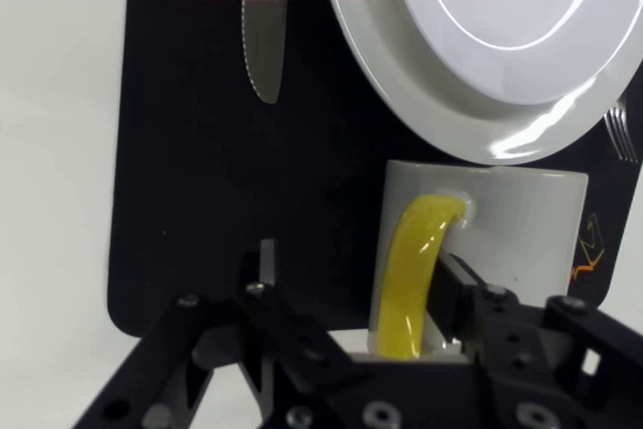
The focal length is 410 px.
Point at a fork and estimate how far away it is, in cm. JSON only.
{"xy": [619, 131], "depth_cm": 28.1}
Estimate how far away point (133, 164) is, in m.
0.176
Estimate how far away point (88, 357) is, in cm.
18.5
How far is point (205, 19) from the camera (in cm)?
17.5
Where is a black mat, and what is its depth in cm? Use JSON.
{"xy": [226, 167], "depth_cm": 19.1}
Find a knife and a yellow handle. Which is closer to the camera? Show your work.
Knife: at (265, 53), depth ≈ 18.7 cm
Yellow handle: at (410, 280), depth ≈ 16.4 cm
Compare the depths: 16.4 < 18.7
Closer: yellow handle
